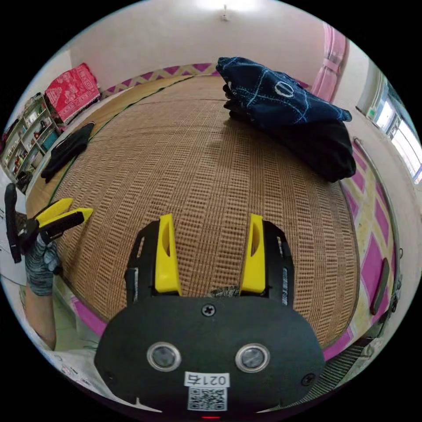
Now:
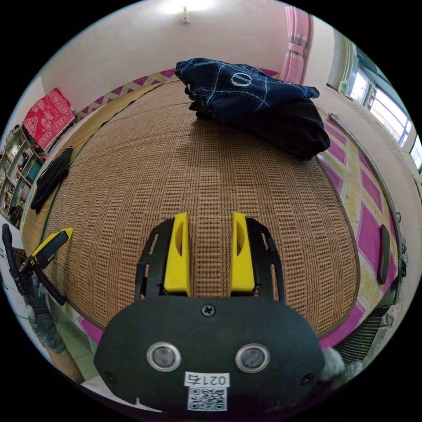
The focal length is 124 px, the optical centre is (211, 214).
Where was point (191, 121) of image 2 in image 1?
[223, 119]
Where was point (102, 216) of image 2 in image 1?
[118, 199]
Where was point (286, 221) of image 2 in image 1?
[305, 239]
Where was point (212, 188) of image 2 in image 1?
[241, 193]
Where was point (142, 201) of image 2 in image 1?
[166, 192]
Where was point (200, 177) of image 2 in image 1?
[229, 179]
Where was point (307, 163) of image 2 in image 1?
[331, 185]
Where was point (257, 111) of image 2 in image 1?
[295, 124]
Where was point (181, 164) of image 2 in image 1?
[211, 162]
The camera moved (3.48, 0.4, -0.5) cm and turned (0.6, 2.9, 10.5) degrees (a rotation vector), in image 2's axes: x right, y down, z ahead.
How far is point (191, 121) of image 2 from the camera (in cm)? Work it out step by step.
In image 1: (223, 119)
Lens distortion: too large to triangulate
Depth by eye ≈ 35.2 cm
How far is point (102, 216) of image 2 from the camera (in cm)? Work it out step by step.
In image 1: (118, 199)
Lens distortion: too large to triangulate
Depth by eye ≈ 22.2 cm
